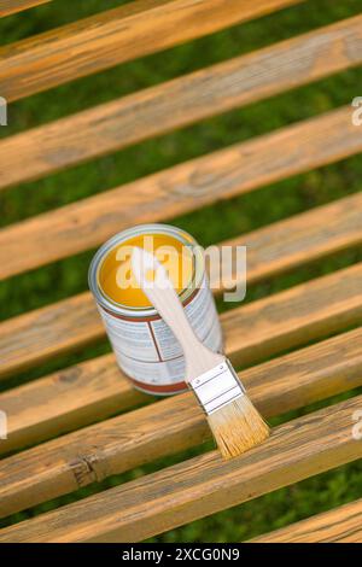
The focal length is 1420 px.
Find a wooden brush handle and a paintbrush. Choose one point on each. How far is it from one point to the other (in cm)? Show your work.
Wooden brush handle: at (175, 317), depth ~ 120.2 cm
Paintbrush: at (204, 366), depth ~ 121.2 cm
Gap across the image ~ 4.8 cm
Depth gap = 121.2 - 120.2 = 1.0 cm
Total distance = sqrt(gap across the image**2 + depth gap**2) = sqrt(4.8**2 + 1.0**2) = 4.9 cm
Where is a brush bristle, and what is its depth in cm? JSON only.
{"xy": [238, 427], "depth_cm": 121.2}
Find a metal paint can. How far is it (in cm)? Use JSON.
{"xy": [142, 319], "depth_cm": 121.2}
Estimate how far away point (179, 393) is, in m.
1.318
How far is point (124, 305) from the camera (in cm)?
121.6
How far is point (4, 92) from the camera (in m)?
1.462
